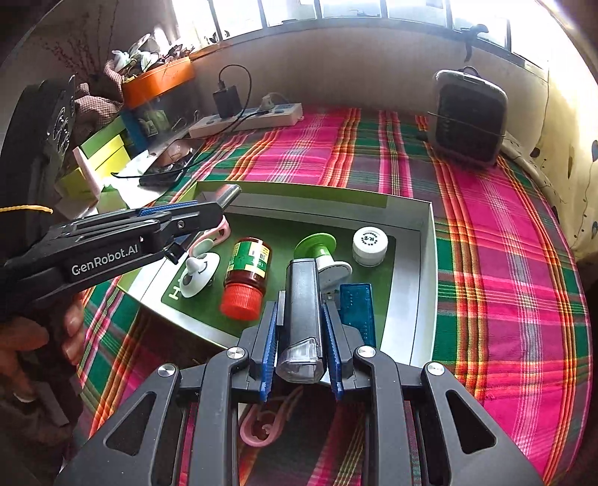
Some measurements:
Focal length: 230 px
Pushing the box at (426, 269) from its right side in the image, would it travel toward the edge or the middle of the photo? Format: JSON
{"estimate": "the middle"}
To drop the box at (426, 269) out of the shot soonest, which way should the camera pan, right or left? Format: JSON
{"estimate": "left"}
